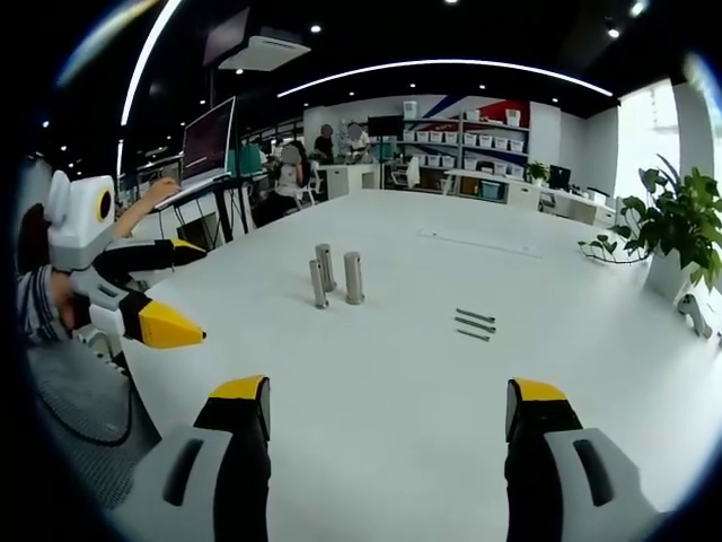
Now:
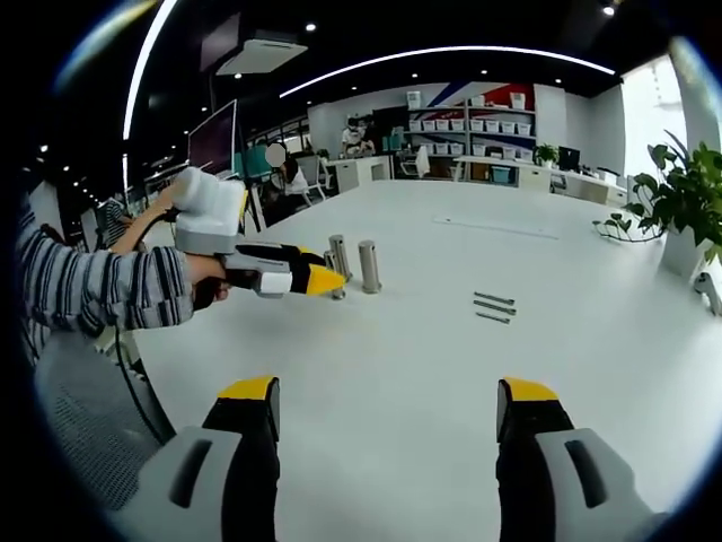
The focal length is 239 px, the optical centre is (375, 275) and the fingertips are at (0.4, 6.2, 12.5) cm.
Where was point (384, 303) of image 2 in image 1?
[367, 313]
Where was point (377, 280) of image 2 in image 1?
[360, 292]
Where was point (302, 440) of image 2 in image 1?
[294, 444]
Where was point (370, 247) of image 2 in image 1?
[355, 259]
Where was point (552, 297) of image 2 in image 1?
[533, 316]
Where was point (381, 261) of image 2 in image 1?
[365, 273]
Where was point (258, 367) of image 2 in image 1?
[245, 369]
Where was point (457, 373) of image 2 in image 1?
[437, 387]
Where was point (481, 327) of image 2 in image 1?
[462, 344]
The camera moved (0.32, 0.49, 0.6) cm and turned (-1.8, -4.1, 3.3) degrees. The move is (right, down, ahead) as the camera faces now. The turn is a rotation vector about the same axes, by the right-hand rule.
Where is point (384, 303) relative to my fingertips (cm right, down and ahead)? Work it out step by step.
In image 1: (367, 313)
Lens distortion: small
Corrected for the turn = (367, 313) rotated by (1.8, 4.1, -3.3) degrees = (386, 305)
Shift in x = 386 − 384 = 2 px, too small to triangulate
Depth ≈ 28.1 cm
Right of the camera = (x − centre x) × depth / focal length = (384 − 375) × 28.1 / 239 = 1.1 cm
Down from the camera = (y − centre y) × depth / focal length = (303 − 275) × 28.1 / 239 = 3.3 cm
From the fingertips = (right, down, depth) − fingertips = (1.1, 3.3, 28.1) − (0.4, 6.2, 12.5) = (0.7, -2.9, 15.6) cm
Would closing now pinch that exact spot? no
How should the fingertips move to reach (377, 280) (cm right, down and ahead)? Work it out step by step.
In image 1: (360, 292)
Lens distortion: small
Corrected for the turn = (360, 292) rotated by (1.8, 4.1, -3.3) degrees = (378, 285)
Shift in y = 285 − 280 = 5 px, too small to triangulate
Depth ≈ 30.2 cm
Right of the camera = (x − centre x) × depth / focal length = (377 − 375) × 30.2 / 239 = 0.3 cm
Down from the camera = (y − centre y) × depth / focal length = (280 − 275) × 30.2 / 239 = 0.6 cm
From the fingertips = (right, down, depth) − fingertips = (0.3, 0.6, 30.2) − (0.4, 6.2, 12.5) = (-0.1, -5.6, 17.7) cm
Would closing now pinch that exact spot? no
